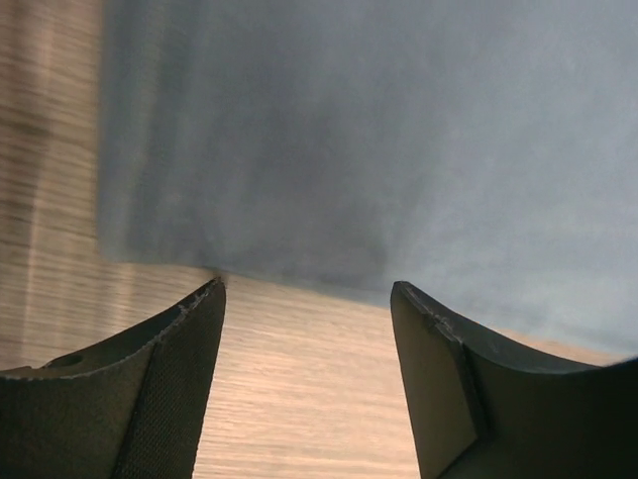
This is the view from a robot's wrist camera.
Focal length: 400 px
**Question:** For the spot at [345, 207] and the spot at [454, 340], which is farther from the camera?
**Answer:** The spot at [345, 207].

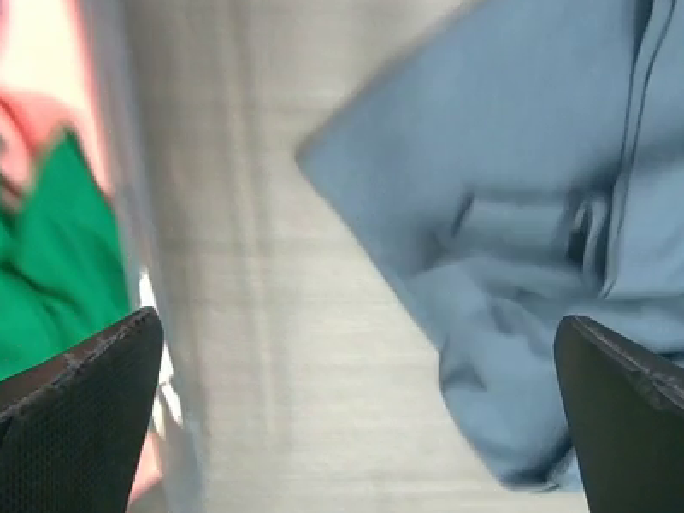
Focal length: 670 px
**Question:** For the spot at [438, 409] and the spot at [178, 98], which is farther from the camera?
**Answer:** The spot at [438, 409].

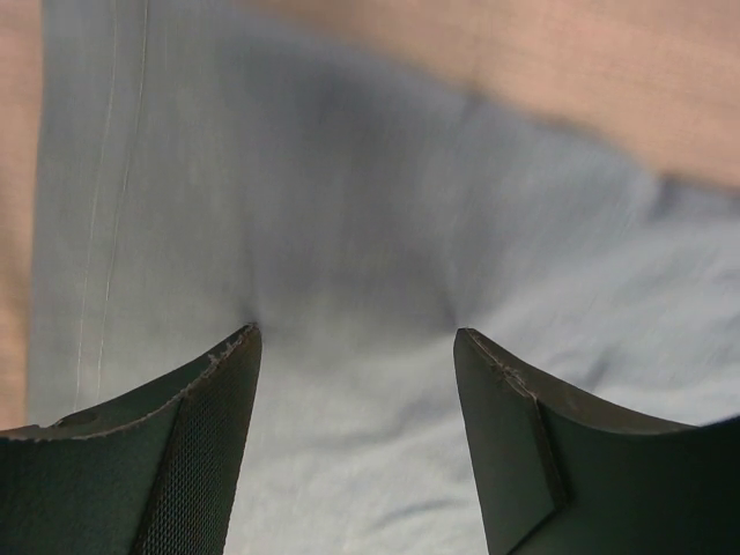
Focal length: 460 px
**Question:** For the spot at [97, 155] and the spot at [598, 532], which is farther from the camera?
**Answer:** The spot at [97, 155].

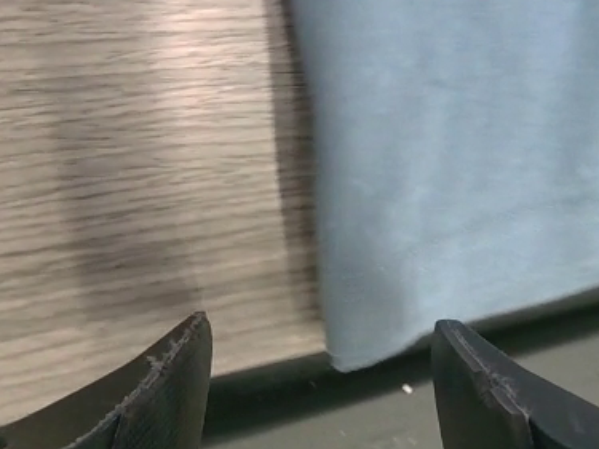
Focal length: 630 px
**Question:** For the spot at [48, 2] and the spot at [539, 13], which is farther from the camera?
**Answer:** The spot at [539, 13].

